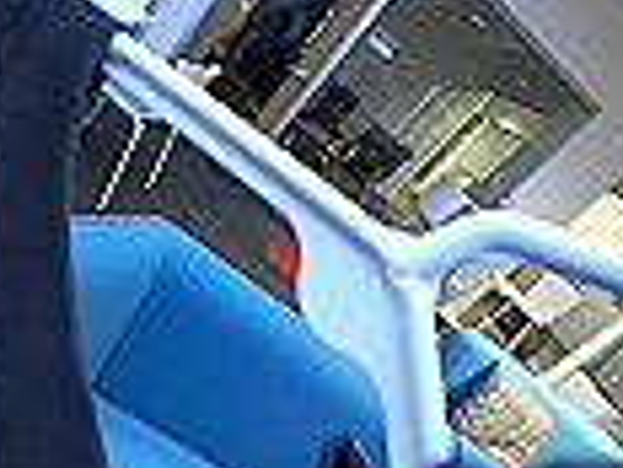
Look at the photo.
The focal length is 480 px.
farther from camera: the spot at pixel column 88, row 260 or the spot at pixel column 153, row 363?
spot at pixel column 153, row 363
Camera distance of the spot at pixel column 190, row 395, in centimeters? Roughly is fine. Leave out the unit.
88
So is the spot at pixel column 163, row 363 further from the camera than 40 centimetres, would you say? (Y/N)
Y
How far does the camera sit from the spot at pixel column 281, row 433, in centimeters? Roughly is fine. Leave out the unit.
92
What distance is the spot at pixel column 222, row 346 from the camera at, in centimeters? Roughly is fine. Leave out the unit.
86
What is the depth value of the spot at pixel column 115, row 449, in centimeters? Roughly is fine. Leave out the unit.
79
